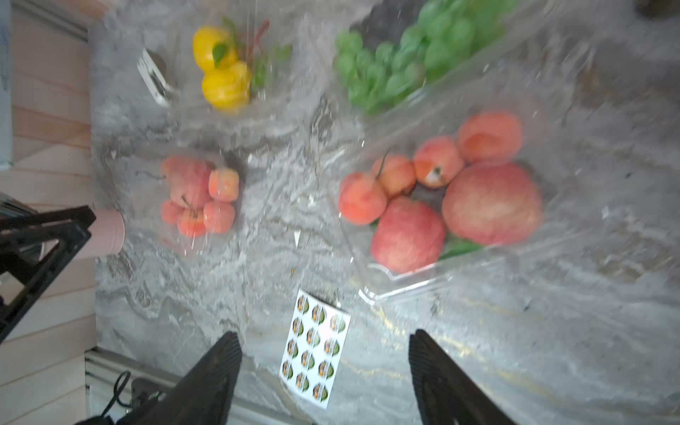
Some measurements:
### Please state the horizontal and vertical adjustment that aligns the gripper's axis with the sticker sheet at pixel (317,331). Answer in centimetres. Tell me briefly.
Go 1.3 cm to the left and 17.8 cm down.

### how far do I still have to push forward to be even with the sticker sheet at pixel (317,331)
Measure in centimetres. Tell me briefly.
Around 14.5 cm to go.

